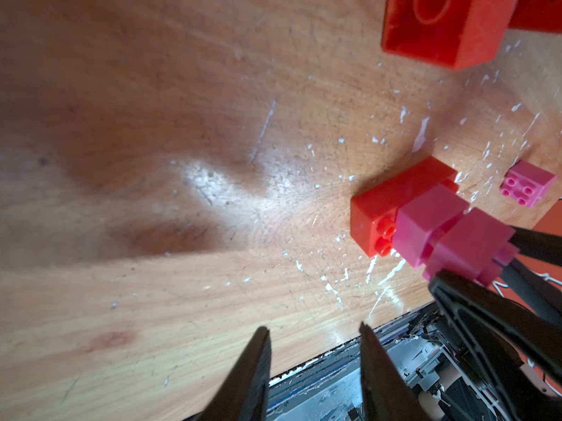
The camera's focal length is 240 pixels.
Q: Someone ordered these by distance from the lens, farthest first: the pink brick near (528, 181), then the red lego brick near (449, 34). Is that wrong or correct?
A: Correct
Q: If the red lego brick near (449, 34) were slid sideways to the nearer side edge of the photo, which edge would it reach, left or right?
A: Right
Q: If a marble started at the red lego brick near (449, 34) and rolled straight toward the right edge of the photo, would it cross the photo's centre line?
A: No
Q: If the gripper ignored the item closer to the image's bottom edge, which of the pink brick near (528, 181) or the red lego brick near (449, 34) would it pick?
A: The red lego brick
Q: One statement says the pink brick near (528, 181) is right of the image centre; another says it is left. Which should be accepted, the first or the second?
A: The first
